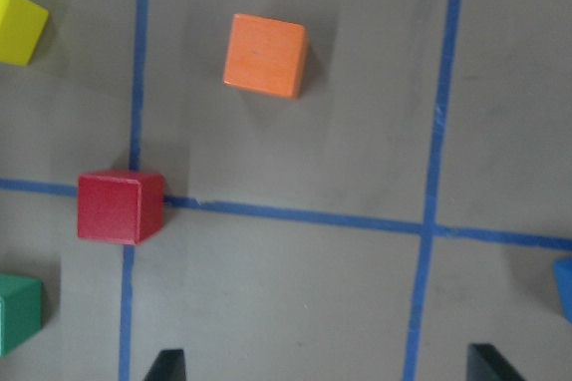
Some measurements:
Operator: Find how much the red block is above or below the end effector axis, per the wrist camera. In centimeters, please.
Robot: 3.2cm up
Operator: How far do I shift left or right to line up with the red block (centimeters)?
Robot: 13.8cm to the left
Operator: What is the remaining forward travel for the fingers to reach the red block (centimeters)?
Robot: Around 18.5cm
